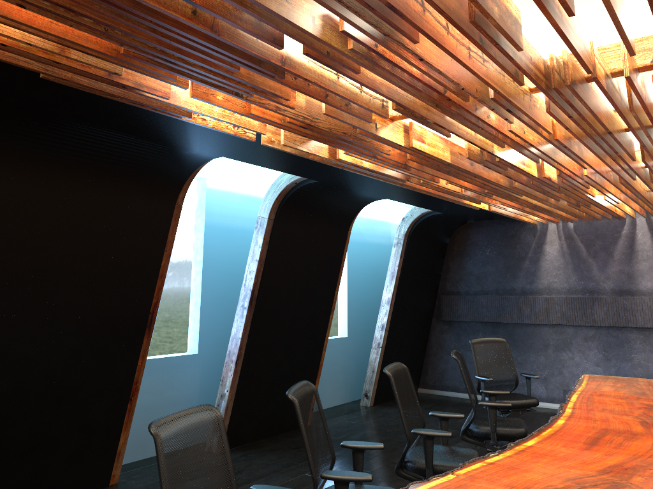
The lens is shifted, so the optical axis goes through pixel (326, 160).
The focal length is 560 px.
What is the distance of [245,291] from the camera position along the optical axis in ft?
21.6

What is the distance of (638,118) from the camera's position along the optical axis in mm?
3630

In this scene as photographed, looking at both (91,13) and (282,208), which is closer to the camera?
(91,13)

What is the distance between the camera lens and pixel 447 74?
2.91m

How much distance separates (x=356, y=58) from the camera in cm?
271

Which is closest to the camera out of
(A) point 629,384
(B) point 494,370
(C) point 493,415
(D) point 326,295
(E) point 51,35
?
(E) point 51,35

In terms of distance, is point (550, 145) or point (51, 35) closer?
point (51, 35)

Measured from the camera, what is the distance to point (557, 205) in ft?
24.0

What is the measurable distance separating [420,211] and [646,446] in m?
5.51

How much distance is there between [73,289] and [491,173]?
4.06 m

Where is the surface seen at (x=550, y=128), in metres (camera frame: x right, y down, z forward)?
(1.57, -0.23, 3.92)

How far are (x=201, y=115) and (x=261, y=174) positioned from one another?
180 inches

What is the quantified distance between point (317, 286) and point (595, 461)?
4448mm

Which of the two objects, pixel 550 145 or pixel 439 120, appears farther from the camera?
pixel 550 145

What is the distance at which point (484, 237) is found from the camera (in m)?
10.1

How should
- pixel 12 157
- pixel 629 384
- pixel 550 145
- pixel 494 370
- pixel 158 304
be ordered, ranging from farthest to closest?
pixel 494 370, pixel 629 384, pixel 158 304, pixel 550 145, pixel 12 157

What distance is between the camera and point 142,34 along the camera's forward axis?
2.48 metres

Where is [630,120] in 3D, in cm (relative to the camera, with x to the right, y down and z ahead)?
(208, -28, 381)

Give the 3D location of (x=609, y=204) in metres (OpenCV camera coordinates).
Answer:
(3.91, 0.60, 7.72)

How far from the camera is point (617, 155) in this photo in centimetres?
460

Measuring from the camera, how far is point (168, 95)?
10.7 feet

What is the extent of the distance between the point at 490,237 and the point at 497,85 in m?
7.39

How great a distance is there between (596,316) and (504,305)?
4.79 ft
